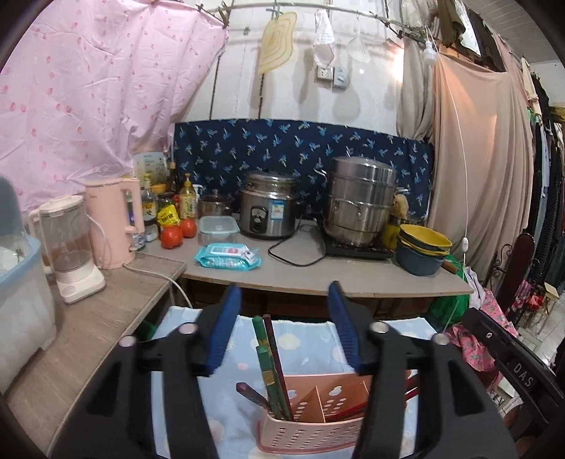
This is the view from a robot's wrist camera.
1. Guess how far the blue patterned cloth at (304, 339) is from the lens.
42.6 cm.
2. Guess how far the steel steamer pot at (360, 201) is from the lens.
73.6 cm.
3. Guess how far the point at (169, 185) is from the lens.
94.0 cm.
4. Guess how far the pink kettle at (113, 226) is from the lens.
45.8 cm.
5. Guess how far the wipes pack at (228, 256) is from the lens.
63.8 cm.
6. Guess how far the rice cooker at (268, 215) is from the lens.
83.6 cm.
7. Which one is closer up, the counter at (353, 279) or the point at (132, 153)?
The counter at (353, 279).
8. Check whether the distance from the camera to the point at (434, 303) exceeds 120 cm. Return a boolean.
False
